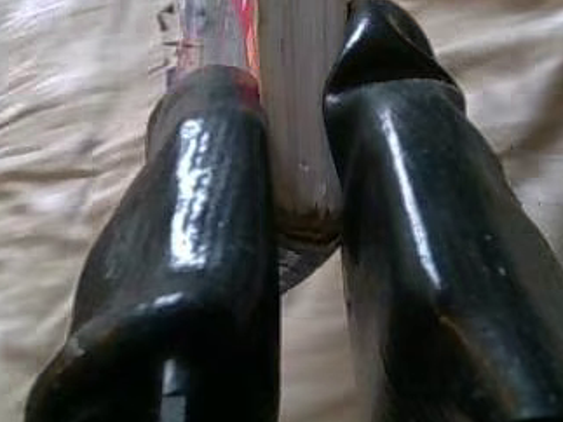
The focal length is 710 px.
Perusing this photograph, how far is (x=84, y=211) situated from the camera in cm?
43.4

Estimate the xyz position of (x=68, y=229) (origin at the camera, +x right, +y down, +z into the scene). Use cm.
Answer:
(-13.3, 1.1, 43.3)

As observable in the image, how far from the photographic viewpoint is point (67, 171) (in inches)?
18.07

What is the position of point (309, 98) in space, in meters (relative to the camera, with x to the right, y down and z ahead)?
(0.003, -0.012, 0.077)

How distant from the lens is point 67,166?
1.515 feet

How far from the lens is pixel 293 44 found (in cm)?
7.6

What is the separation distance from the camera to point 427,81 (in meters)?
0.075

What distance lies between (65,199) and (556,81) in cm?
30.1

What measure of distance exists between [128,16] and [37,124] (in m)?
0.104

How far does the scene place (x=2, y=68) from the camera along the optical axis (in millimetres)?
557

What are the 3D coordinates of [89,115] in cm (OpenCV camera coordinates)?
(-13.3, -6.5, 47.7)

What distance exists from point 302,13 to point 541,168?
0.254 metres

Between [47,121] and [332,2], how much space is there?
0.457 m

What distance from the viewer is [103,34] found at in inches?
20.24

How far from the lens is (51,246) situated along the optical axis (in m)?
0.432

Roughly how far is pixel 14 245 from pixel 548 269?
42.7 cm

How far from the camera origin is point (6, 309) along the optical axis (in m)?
0.426
